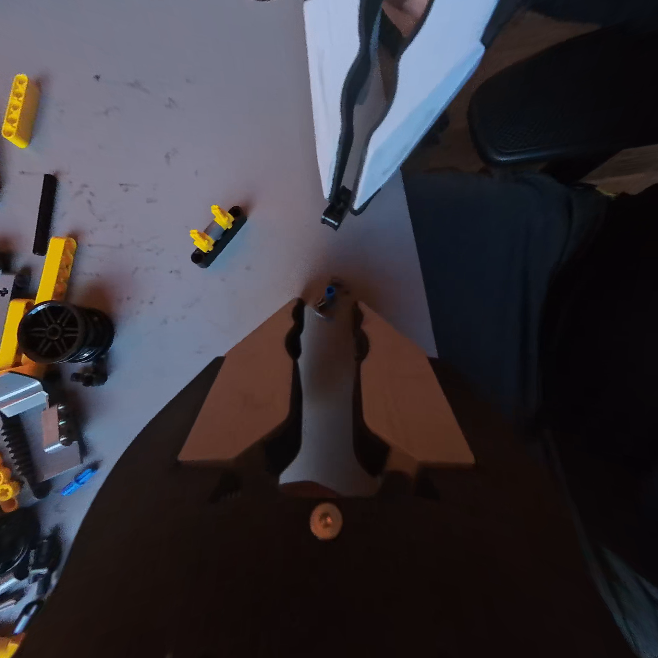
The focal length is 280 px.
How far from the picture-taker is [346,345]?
153 millimetres

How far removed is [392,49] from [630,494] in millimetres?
373

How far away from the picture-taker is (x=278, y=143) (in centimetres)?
16.4

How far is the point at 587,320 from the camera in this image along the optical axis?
210 millimetres

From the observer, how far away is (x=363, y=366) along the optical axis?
0.299 ft

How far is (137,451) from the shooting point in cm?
6.5

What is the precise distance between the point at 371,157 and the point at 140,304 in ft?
0.46

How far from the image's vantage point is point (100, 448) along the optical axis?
14.5cm

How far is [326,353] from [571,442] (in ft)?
0.68

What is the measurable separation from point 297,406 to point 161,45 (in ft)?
0.78

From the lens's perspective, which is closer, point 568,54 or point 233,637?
point 233,637

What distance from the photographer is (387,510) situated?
0.05 m

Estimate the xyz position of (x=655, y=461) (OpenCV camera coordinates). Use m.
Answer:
(0.194, 0.079, 0.164)

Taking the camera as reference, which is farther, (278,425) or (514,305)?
(514,305)

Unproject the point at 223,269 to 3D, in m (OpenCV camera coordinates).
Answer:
(-0.060, -0.033, 0.156)

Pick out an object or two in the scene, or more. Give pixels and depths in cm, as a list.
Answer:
- black wheel (53,332): 13.4 cm
- small black connector (336,210): 12.3 cm

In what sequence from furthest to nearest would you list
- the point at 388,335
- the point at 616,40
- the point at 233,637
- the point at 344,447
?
the point at 616,40 → the point at 344,447 → the point at 388,335 → the point at 233,637

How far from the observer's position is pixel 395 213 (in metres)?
0.16
